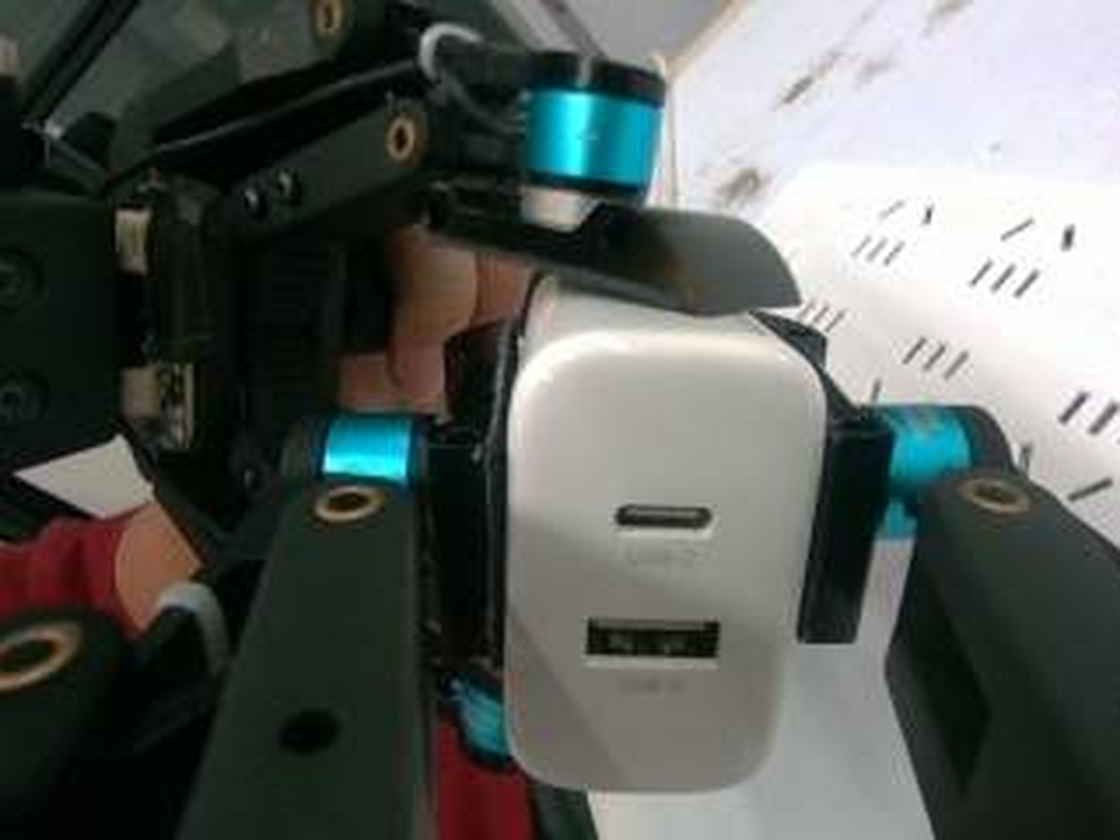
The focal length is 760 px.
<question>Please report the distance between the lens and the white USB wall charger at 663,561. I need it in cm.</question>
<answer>About 8.5 centimetres</answer>
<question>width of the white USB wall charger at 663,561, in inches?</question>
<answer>About 1.3 inches</answer>
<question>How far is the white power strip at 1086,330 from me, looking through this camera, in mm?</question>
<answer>About 159 millimetres</answer>
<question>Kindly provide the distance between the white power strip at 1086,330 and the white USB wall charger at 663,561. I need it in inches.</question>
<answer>About 5.1 inches</answer>
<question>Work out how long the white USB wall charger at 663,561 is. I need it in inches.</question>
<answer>About 2.3 inches</answer>
